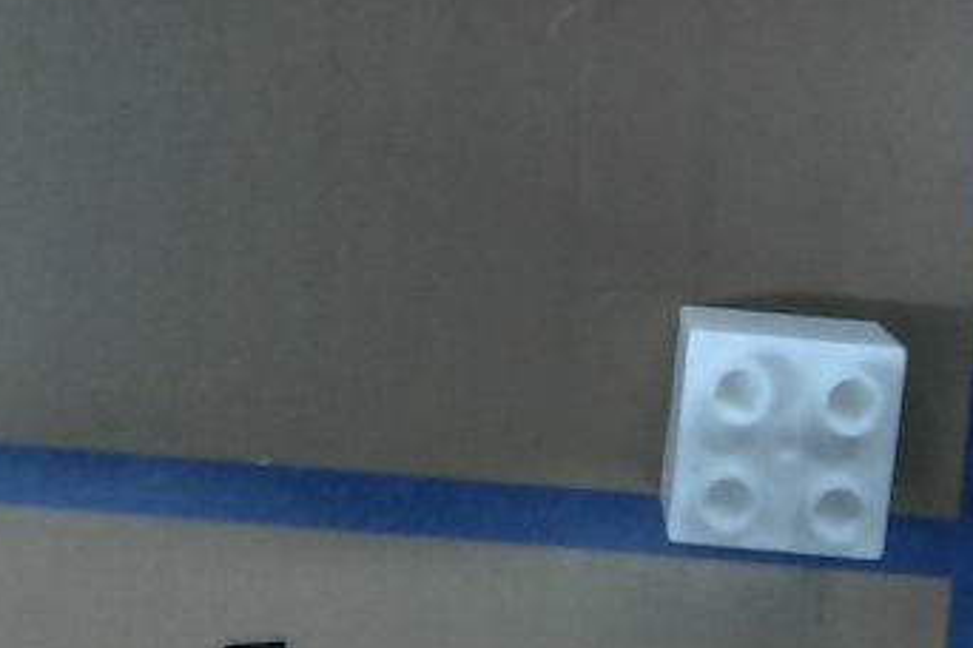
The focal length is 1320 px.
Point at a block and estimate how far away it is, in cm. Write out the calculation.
Pixel: (783, 422)
Endpoints: (674, 422), (894, 444)
Span in pixels = √((894 - 674)² + (444 - 422)²) = 221 px
Real span ≈ 3.2 cm
Depth = focal length × real span / span in pixels = 1320 × 3.2 / 221 = 19.1 cm
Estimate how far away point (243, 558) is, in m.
0.211
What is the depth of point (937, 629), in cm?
21.3
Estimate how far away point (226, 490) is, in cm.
21.0
